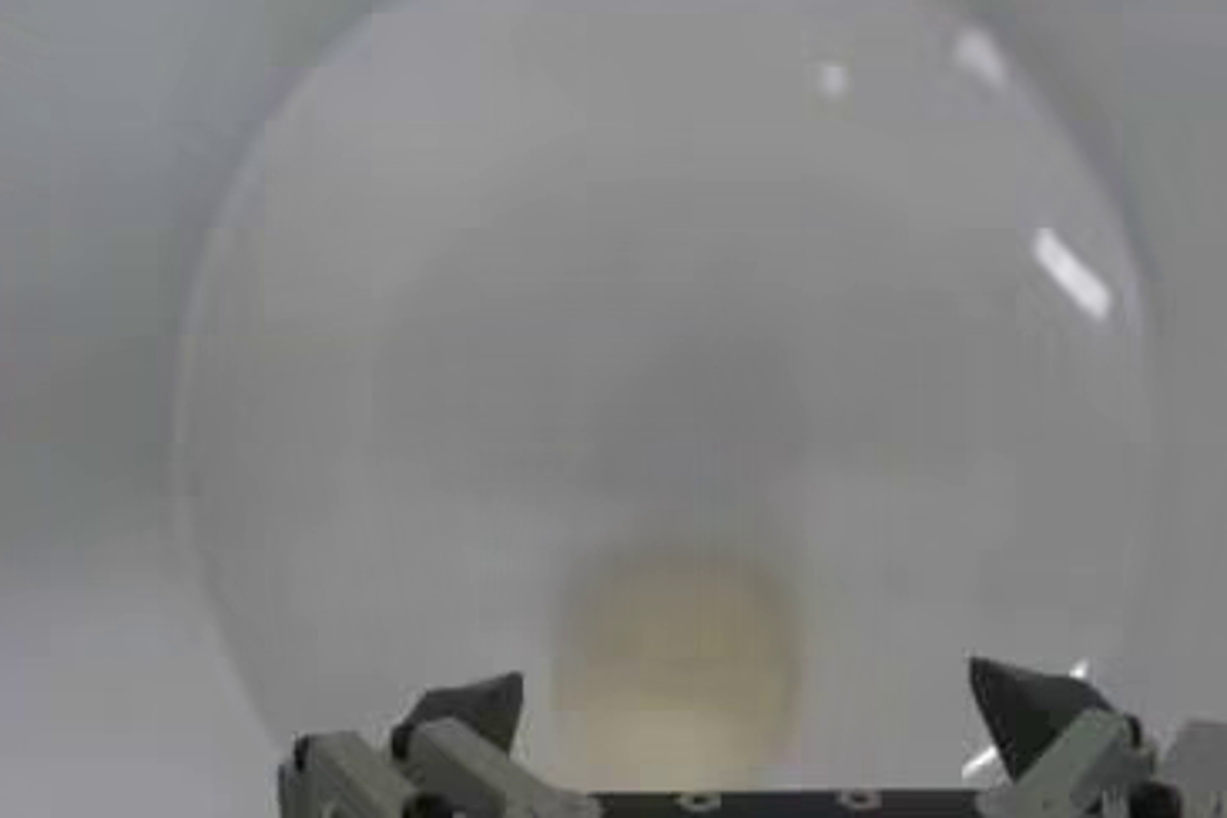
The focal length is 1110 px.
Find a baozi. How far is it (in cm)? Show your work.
Location: (675, 662)
Opposite edges: (554, 670), (799, 670)
Size in the image = 799 − 554 = 245 px
Real size ≈ 8.0 cm
Distance = focal length × real size / size in the image = 1110 × 8.0 / 245 = 36.2 cm
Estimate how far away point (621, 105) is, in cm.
33.9
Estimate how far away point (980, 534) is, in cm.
38.2
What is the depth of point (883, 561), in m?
0.37
